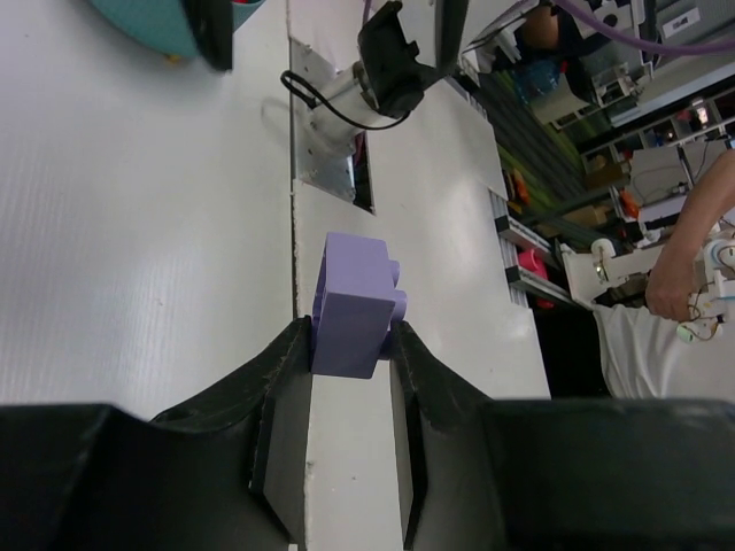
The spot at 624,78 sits 465 centimetres from the camera.
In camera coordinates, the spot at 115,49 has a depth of 36 centimetres.
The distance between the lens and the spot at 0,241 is 27 centimetres.
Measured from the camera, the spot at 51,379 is 26 centimetres away.
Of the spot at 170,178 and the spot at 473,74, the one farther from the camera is the spot at 473,74.
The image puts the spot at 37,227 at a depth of 28 centimetres.
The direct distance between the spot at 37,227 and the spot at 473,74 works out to 100 centimetres.
